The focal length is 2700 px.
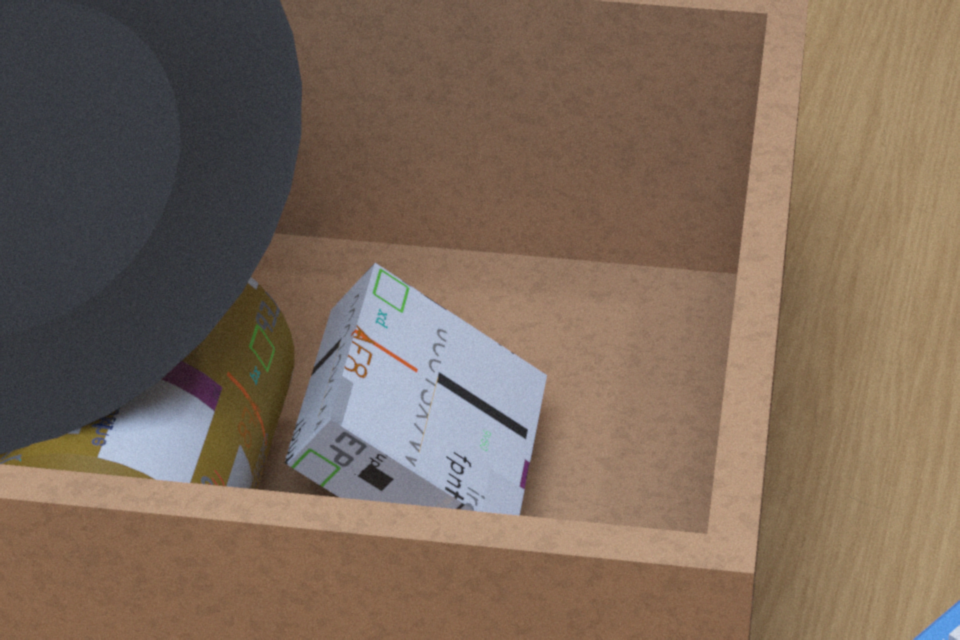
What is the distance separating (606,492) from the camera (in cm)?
93.3

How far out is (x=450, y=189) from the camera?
3.361ft

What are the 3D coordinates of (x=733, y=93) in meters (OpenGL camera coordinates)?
(0.092, 0.082, -0.979)

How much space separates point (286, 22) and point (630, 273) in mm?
223

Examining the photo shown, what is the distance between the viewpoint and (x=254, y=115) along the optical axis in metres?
0.852

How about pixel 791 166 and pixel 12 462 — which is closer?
pixel 12 462

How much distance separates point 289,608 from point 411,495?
11.9cm

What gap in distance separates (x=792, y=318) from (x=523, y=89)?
0.134m

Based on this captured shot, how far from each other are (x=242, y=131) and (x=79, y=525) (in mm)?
154

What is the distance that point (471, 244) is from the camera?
1.039 m

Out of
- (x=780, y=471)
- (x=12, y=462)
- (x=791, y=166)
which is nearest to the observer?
(x=12, y=462)

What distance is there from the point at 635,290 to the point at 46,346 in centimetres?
26.3

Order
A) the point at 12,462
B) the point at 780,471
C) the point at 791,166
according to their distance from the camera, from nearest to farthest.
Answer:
the point at 12,462 → the point at 791,166 → the point at 780,471

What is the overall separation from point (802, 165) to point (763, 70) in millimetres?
168

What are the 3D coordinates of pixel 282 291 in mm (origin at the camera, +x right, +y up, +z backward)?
(-75, 11, -1021)

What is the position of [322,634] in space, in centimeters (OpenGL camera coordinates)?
(-4.5, -9.0, -77.2)

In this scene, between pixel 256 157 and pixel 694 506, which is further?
pixel 694 506

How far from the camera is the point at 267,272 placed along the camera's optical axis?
3.380 ft

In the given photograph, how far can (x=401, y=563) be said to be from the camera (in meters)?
0.750

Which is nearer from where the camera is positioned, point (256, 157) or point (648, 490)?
point (256, 157)

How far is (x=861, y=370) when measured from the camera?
0.989 metres

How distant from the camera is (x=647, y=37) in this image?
0.970 meters

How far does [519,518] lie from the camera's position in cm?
75.0
